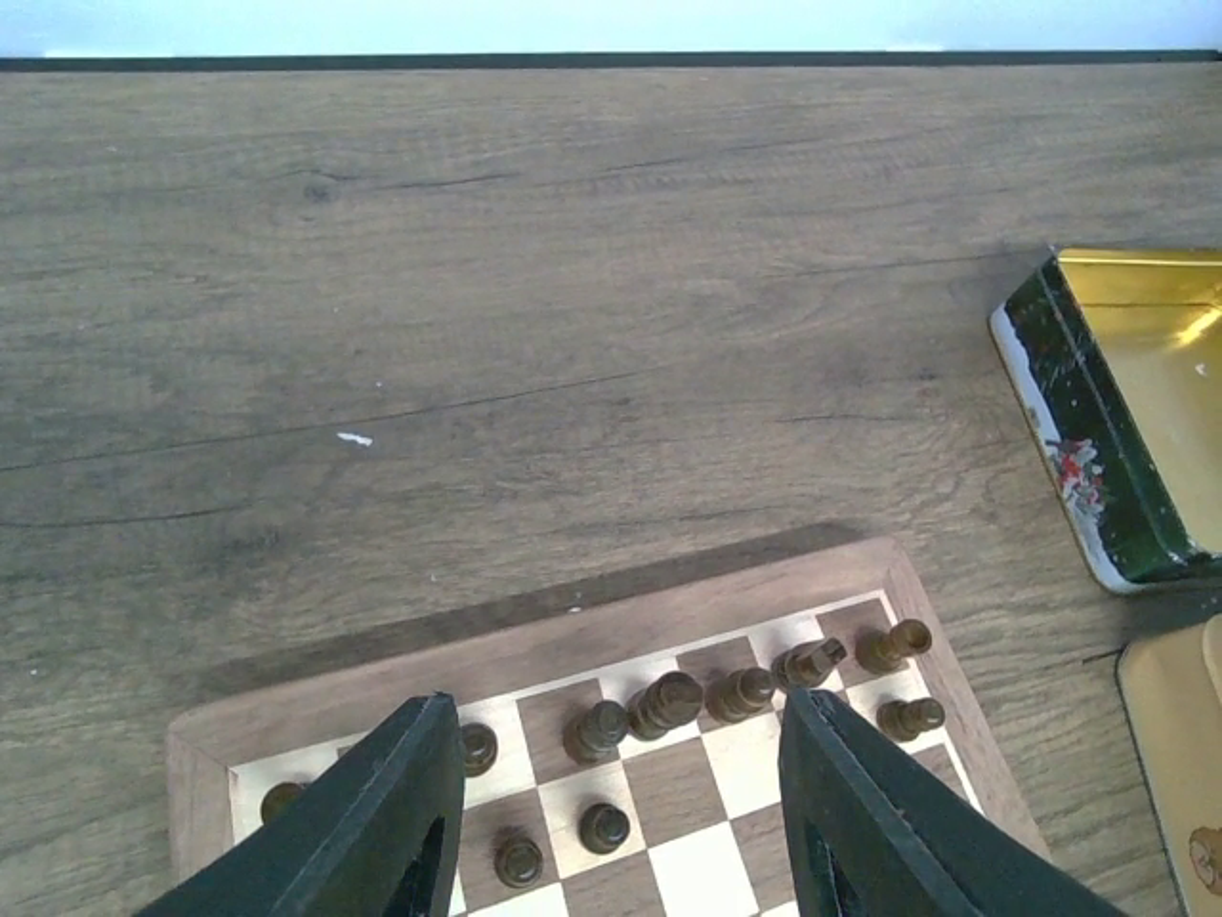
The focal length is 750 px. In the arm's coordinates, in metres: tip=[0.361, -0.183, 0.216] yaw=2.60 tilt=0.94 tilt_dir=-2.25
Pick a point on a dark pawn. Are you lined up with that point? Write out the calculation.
Dark pawn: pixel (604, 830)
Where the gripper would land, going straight down: (528, 815)
Gap right in the picture ≈ 0.023 m
Gap up in the picture ≈ -0.006 m
Picture right, in the arm's axes = (cos(yaw), sin(yaw)) = (cos(2.60), sin(2.60)) = (-0.857, 0.516)
Picture up, in the arm's axes = (-sin(yaw), cos(yaw)) = (-0.516, -0.857)
Move = gap right · picture right + gap up · picture up = 0.023 · (-0.857, 0.516) + (-0.006) · (-0.516, -0.857) = (-0.017, 0.017) m
Goal = tip + move = (0.361, -0.183) + (-0.017, 0.017) = (0.344, -0.166) m
Length of the move = √((-0.017)² + 0.017²) = 0.024 m
Lined up (within 0.02 m)? 0.024 ≥ 0.02, so no
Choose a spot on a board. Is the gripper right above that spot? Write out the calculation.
Board: pixel (697, 791)
Where the gripper would land, going straight down: (528, 815)
Gap right in the picture ≈ 0.059 m
Gap up in the picture ≈ 0.007 m
Picture right, in the arm's axes = (cos(yaw), sin(yaw)) = (cos(2.60), sin(2.60)) = (-0.857, 0.516)
Picture up, in the arm's axes = (-sin(yaw), cos(yaw)) = (-0.516, -0.857)
Move = gap right · picture right + gap up · picture up = 0.059 · (-0.857, 0.516) + 0.007 · (-0.516, -0.857) = (-0.054, 0.024) m
Goal = tip + move = (0.361, -0.183) + (-0.054, 0.024) = (0.307, -0.159) m
Length of the move = √((-0.054)² + 0.024²) = 0.059 m
Lined up (within 0.02 m)? 0.059 ≥ 0.02, so no
